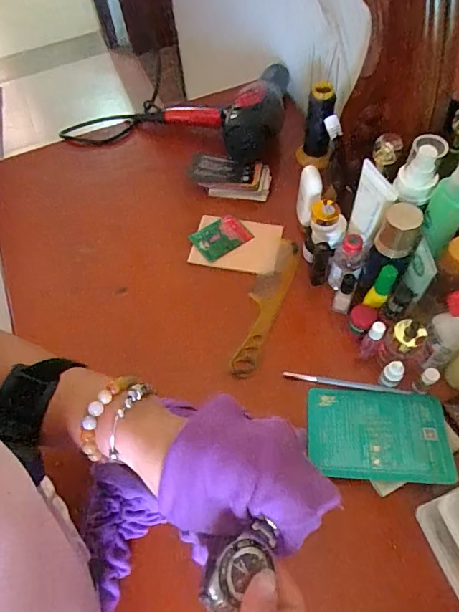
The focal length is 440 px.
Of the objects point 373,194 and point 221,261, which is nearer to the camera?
point 373,194

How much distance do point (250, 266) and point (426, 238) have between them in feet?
0.747

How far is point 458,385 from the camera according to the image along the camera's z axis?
495mm

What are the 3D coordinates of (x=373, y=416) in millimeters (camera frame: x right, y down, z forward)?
(159, 123, 491)

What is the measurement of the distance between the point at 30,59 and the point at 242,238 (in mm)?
1891

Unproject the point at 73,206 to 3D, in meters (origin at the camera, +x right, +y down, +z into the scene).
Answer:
(-0.266, -0.171, 0.755)

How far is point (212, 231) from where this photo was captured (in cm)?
64.5

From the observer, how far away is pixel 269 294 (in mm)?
593

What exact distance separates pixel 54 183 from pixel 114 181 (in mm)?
119

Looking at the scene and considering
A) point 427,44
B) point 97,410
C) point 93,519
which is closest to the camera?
point 97,410

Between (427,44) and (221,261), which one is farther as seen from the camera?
(221,261)

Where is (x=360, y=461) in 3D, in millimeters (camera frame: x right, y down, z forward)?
(136, 162, 461)

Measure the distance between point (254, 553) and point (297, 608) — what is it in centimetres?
4.0

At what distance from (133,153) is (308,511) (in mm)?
631

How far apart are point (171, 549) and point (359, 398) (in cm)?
35.1

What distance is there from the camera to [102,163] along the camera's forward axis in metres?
0.734

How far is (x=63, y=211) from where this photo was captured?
76.7 cm

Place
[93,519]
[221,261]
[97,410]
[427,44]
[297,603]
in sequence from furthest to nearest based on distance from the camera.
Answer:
1. [221,261]
2. [427,44]
3. [93,519]
4. [97,410]
5. [297,603]

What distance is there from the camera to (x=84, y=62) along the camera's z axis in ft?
6.458

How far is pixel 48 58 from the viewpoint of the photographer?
1.949 meters

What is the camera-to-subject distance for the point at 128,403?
1.015ft

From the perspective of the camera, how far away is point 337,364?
0.531 m

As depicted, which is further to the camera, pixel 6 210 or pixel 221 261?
pixel 6 210
